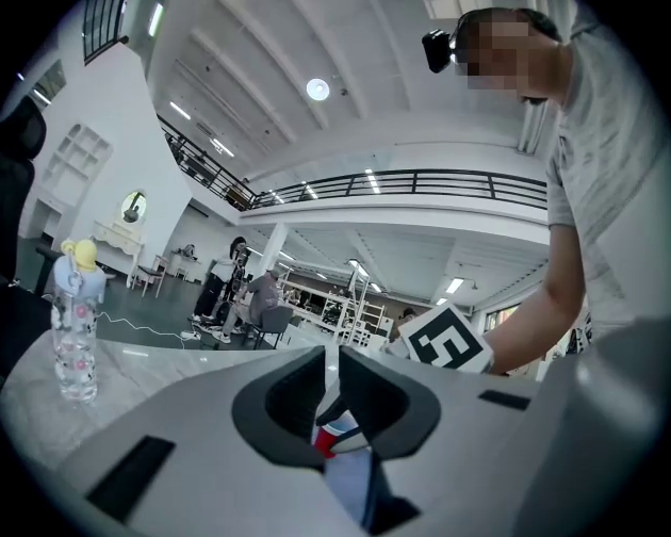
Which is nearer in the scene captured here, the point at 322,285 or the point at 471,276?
the point at 471,276

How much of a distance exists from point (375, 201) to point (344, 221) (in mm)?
584

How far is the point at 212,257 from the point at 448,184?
6.918 metres

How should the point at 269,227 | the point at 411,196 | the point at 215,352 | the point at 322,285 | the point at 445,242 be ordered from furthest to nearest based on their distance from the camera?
the point at 322,285 → the point at 269,227 → the point at 445,242 → the point at 411,196 → the point at 215,352

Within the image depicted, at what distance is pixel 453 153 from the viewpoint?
7.745 feet

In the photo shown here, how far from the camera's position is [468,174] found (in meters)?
1.977

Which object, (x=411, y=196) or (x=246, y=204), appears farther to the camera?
(x=246, y=204)

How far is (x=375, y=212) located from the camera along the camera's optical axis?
2.341 metres

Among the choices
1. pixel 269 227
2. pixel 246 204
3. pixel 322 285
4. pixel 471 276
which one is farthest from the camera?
pixel 322 285

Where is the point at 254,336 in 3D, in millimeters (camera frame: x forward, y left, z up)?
(2465, 1393, -1165)

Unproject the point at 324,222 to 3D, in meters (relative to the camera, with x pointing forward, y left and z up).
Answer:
(2.820, 0.201, 0.837)

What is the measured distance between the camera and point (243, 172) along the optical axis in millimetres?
6624

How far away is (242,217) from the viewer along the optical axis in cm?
462.9

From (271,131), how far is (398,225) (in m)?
6.292

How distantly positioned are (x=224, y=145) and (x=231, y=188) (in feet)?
10.417

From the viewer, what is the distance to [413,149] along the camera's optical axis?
2.819 m

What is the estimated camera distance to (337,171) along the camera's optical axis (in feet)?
19.625

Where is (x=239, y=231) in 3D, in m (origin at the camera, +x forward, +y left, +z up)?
(5.597, 3.736, 1.424)

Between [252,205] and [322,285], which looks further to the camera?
[322,285]

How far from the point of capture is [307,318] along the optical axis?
2426 mm

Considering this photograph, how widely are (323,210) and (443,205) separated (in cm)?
199.3

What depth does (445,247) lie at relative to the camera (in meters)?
2.676

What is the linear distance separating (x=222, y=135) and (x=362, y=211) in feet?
24.524
